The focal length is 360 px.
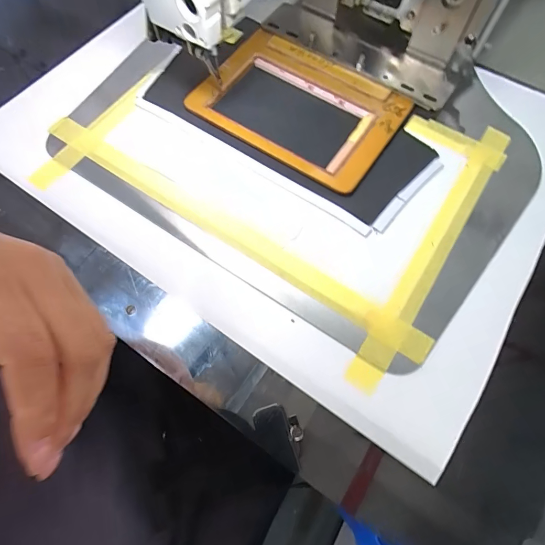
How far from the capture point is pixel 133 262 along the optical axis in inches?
12.19

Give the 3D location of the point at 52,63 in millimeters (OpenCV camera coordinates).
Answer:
(-234, -222, 382)

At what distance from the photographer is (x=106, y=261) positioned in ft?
1.010

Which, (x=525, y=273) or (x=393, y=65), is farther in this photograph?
(x=393, y=65)

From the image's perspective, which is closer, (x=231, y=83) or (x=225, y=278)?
(x=225, y=278)

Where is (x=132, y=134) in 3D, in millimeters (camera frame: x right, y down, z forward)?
(-139, -137, 357)

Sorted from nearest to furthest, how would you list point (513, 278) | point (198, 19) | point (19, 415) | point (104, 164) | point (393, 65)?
point (19, 415), point (198, 19), point (513, 278), point (104, 164), point (393, 65)

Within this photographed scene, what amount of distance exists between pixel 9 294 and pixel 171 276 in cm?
16.5

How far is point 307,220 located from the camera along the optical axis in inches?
12.47

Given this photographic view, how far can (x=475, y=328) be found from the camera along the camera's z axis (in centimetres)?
28.0

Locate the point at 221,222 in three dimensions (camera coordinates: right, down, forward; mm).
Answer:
(-45, -44, 317)

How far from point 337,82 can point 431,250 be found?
0.663 feet

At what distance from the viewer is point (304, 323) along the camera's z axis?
0.287 meters

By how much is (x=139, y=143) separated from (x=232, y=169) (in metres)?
0.098

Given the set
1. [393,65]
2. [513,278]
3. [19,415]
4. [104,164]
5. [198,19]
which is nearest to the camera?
[19,415]

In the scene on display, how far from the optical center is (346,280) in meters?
0.299

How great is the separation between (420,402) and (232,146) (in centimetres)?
27.8

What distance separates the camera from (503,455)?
1.709ft

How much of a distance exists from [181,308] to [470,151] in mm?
310

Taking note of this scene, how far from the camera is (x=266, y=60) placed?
15.35 inches

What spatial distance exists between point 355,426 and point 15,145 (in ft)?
1.664

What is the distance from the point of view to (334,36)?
0.403 metres

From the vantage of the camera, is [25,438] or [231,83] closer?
[25,438]
